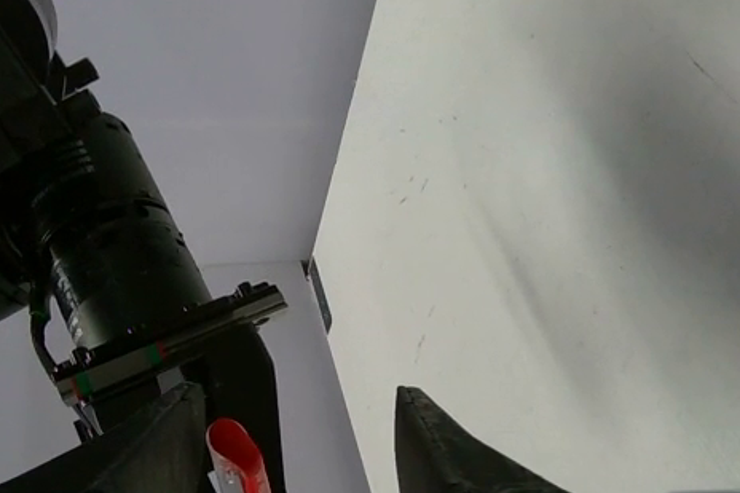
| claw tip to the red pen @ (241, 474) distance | 21 millimetres |
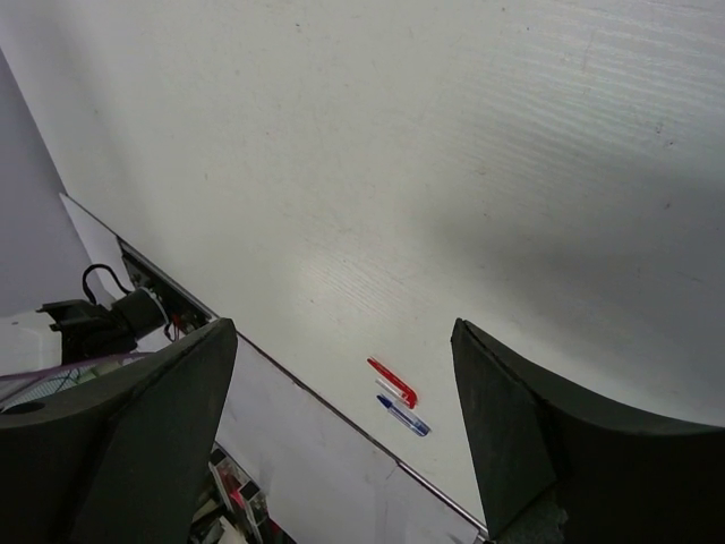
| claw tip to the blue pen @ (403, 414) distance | 239 millimetres |
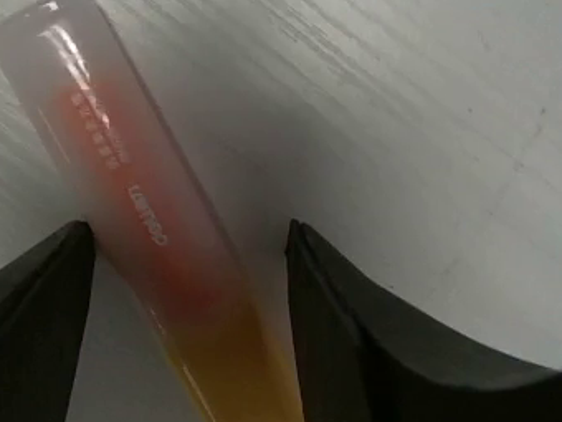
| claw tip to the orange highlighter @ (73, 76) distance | 44 millimetres |
